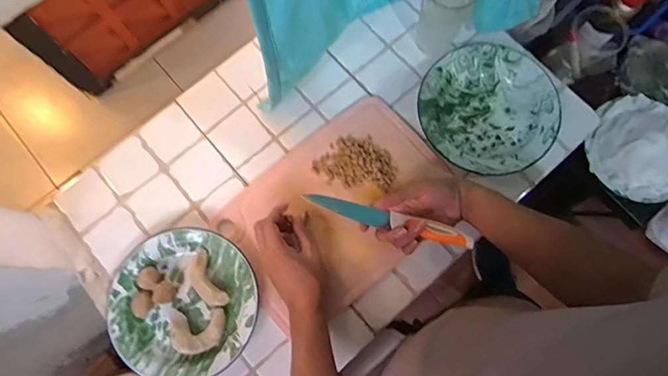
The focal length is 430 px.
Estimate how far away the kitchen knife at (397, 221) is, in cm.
60.7
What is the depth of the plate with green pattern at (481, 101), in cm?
67.7
